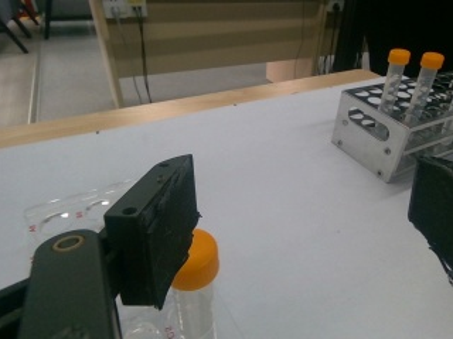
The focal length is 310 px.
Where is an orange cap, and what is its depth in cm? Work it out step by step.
Pixel: (197, 271)
Endpoints: (189, 289), (211, 236)
Apparent size = √((211 − 189)² + (289 − 236)²) = 57 px
Actual size ≈ 2.0 cm
Depth = focal length × actual size ÷ apparent size = 310 × 2.0 ÷ 57 = 10.9 cm
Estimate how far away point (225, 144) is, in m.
0.40
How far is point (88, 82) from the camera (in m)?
2.25
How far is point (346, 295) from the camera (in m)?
0.23
